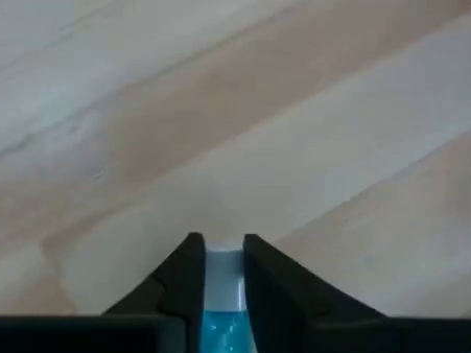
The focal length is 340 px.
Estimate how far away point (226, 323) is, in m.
0.105
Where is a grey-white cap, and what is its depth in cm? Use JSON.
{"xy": [225, 265], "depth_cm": 10.7}
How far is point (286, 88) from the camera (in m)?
0.132
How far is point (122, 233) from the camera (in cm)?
12.6
